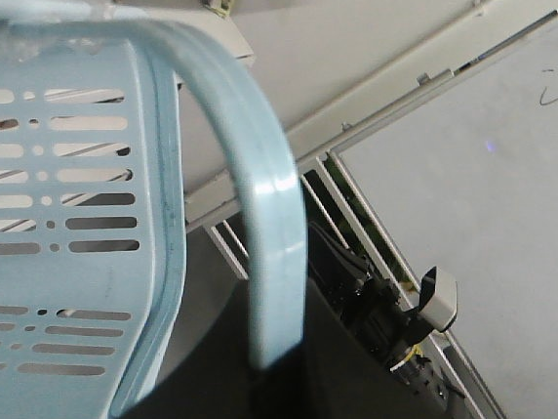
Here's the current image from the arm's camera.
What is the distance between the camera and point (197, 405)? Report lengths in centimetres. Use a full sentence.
Point (197, 405) sits 7 cm from the camera.
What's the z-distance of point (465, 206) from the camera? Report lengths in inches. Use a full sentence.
The camera is separated from point (465, 206) by 41 in.
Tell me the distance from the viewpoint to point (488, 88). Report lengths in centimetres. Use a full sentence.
The distance between the lens and point (488, 88) is 95 cm.
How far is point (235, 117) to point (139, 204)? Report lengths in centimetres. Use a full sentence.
Point (235, 117) and point (139, 204) are 24 cm apart.
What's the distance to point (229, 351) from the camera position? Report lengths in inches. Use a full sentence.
Measured from the camera, point (229, 351) is 4 in away.
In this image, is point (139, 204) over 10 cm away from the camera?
Yes
